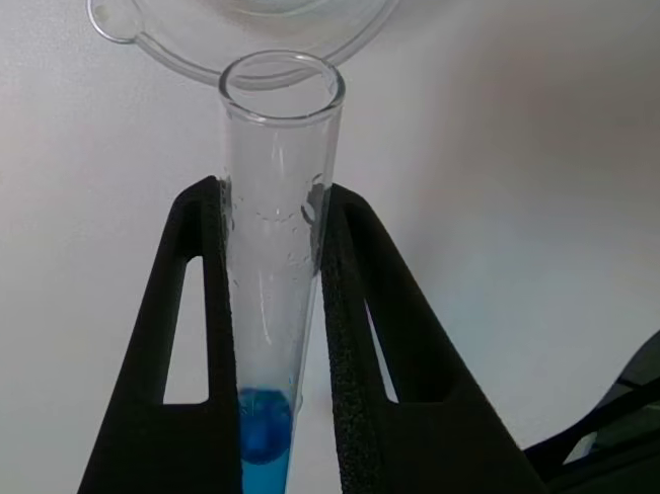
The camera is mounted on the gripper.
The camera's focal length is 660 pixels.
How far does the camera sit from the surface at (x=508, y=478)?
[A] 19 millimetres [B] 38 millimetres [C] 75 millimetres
[C]
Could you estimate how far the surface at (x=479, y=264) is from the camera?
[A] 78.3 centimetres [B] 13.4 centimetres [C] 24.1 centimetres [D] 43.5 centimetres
[C]
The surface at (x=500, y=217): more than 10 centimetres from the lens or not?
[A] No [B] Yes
[B]
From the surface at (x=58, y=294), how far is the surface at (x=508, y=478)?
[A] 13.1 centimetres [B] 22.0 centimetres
[B]
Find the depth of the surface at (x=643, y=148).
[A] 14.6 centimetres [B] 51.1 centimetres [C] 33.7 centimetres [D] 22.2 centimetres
[D]
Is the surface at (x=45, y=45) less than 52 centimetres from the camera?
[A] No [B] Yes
[B]
